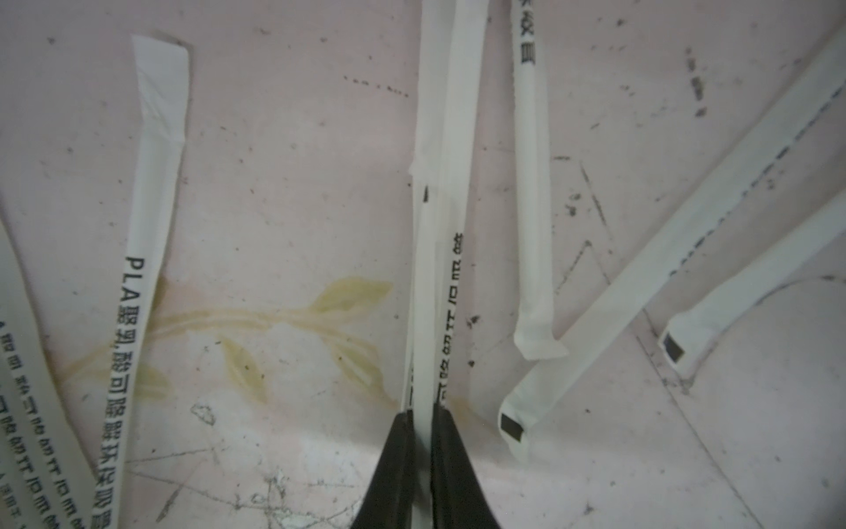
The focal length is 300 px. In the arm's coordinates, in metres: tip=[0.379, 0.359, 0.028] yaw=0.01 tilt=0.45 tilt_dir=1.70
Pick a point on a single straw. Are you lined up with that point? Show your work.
Single straw: pixel (424, 321)
Going straight down, the gripper lands at: (420, 430)
Offset right in the picture ≈ 0.000 m
Offset up in the picture ≈ 0.033 m
Picture right, in the arm's axes = (cos(yaw), sin(yaw)) = (cos(0.01), sin(0.01)) = (1.000, 0.010)
Picture up, in the arm's axes = (-sin(yaw), cos(yaw)) = (-0.010, 1.000)
Move = offset right × picture right + offset up × picture up = 0.000 × (1.000, 0.010) + 0.033 × (-0.010, 1.000) = (0.000, 0.033) m
New position = tip + move = (0.379, 0.359) + (0.000, 0.033) = (0.379, 0.392) m
Distance to move = √(0.000² + 0.033²) = 0.033 m
Lined up (within 0.02 m)? 0.033 ≥ 0.02, so no
